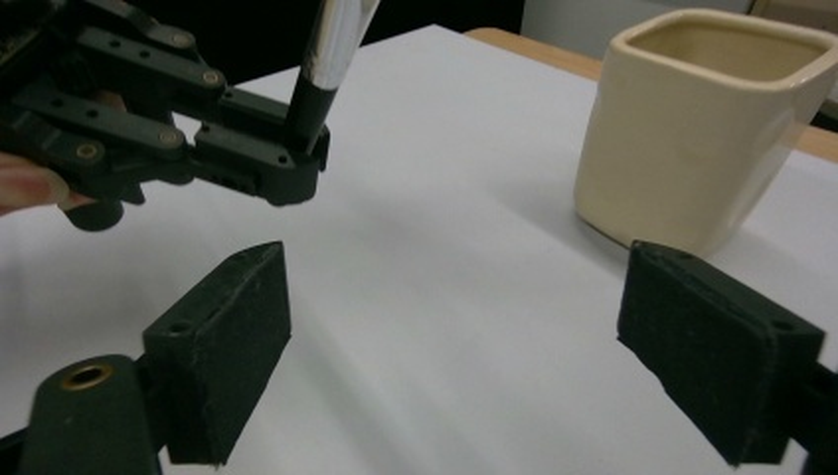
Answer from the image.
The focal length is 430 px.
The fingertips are 4 inches off the table.
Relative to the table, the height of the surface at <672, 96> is 4 inches.
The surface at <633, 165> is 2 inches above the table.
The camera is 7 inches above the table.
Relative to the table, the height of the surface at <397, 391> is 0 inches.
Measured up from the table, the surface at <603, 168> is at 2 inches.
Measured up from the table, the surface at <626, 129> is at 3 inches.
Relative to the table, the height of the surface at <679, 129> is 3 inches.
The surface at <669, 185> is 2 inches above the table.
